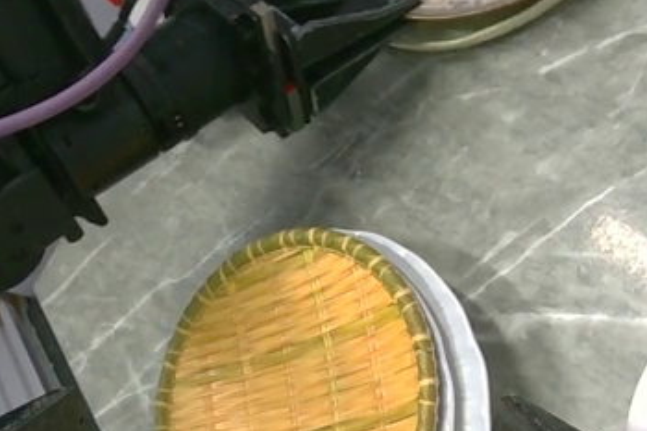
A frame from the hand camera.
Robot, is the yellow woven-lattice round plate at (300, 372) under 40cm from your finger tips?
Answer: yep
